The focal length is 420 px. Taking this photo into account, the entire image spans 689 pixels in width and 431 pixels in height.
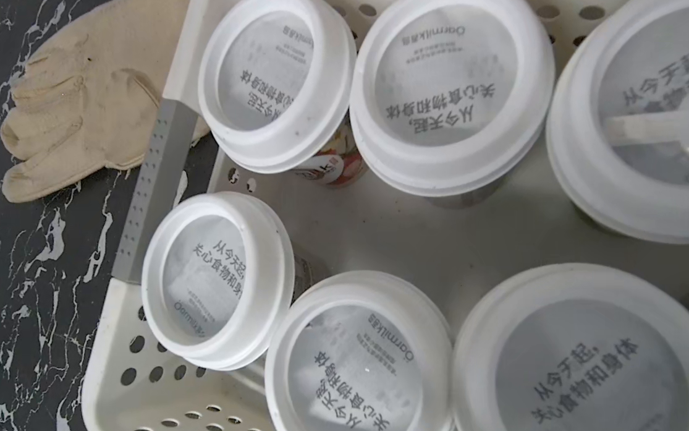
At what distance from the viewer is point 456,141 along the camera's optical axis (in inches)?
5.86

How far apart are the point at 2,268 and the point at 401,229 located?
35.2 centimetres

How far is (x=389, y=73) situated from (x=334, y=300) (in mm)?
79

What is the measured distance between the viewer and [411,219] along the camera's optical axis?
0.221 meters

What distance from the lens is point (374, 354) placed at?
0.143 metres

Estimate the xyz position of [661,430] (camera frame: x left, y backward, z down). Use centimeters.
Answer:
(-8.5, -10.7, 5.4)

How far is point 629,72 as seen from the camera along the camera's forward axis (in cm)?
12.8

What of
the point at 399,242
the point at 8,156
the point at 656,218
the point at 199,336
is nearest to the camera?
the point at 656,218

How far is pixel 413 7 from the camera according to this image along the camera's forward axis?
0.158 m

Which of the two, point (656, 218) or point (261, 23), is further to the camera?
point (261, 23)

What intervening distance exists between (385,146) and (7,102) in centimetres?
41.6

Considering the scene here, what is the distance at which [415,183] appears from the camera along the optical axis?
146 mm

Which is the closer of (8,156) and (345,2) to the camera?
(345,2)

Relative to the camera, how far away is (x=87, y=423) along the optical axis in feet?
0.567

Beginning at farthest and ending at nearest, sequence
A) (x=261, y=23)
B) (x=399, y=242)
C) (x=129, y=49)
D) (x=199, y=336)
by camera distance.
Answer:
(x=129, y=49), (x=399, y=242), (x=261, y=23), (x=199, y=336)

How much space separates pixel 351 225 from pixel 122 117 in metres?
0.201

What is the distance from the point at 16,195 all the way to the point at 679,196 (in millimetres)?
420

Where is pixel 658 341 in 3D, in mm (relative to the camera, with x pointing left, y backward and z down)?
(-86, -111, 32)

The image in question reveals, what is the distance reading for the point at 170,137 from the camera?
0.190 metres

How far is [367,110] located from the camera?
0.505 feet

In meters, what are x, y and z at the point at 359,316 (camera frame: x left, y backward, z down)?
(-0.005, -0.146, 0.034)

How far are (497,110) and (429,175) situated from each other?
1.22 inches

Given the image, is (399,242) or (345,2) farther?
(399,242)
